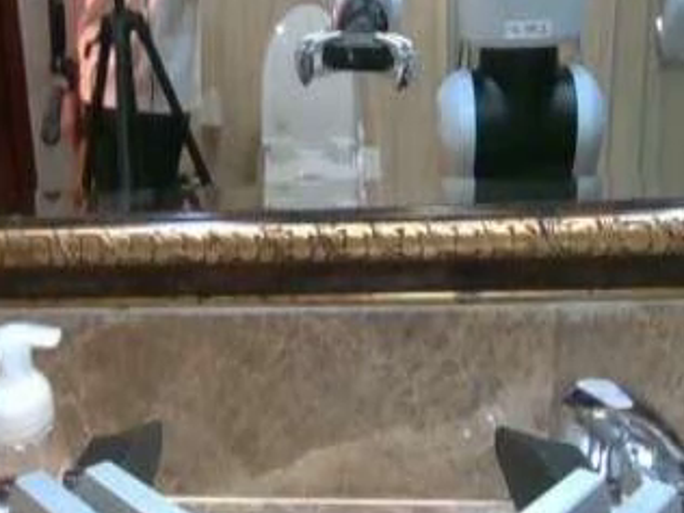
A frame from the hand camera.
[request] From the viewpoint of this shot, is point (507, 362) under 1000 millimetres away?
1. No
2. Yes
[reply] 2. Yes
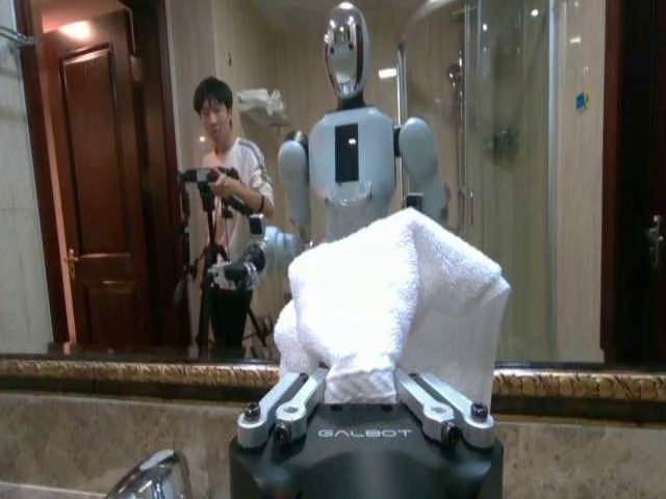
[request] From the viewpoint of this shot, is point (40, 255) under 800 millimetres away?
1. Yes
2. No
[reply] 2. No
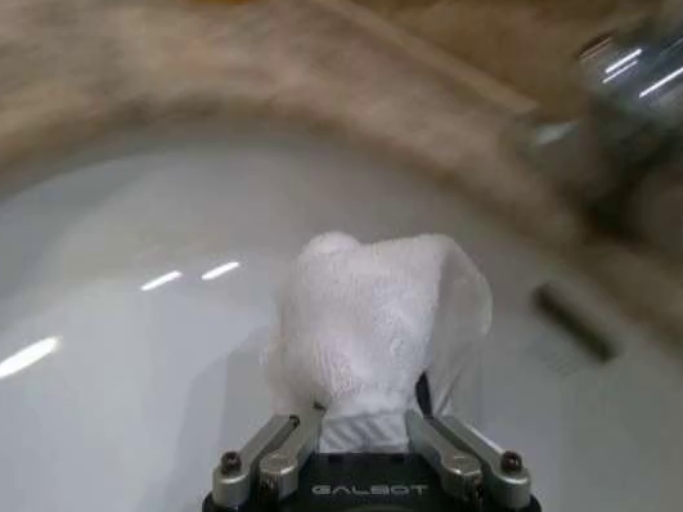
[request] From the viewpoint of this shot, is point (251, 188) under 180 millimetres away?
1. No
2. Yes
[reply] 1. No
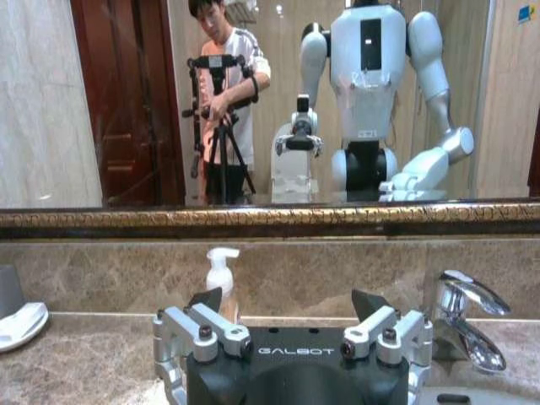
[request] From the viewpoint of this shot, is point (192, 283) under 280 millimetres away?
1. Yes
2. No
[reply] 2. No
